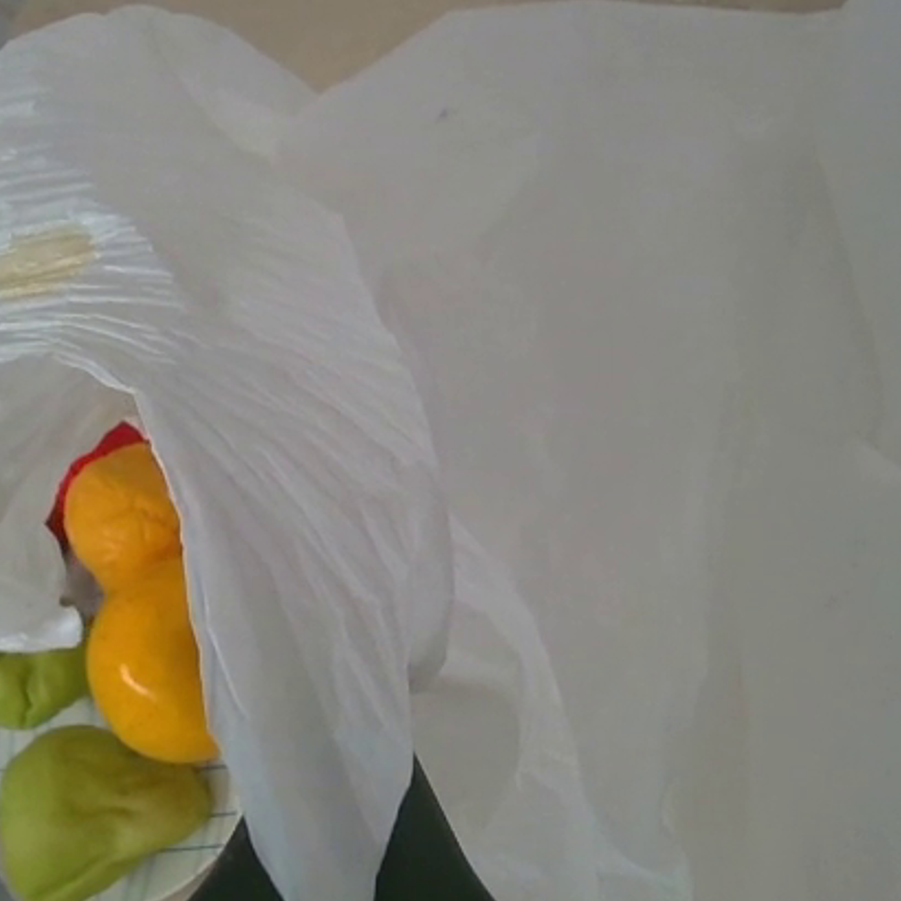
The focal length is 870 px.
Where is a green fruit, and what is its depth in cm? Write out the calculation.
Location: (89, 805)
Opposite edges: (42, 734), (131, 869)
Span in pixels = √((131 − 42)² + (869 − 734)²) = 162 px
Real span ≈ 6.7 cm
Distance = focal length × real span ÷ span in pixels = 870 × 6.7 ÷ 162 = 36.0 cm
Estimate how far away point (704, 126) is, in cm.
30.7
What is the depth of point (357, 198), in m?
0.394
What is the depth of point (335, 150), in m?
0.412
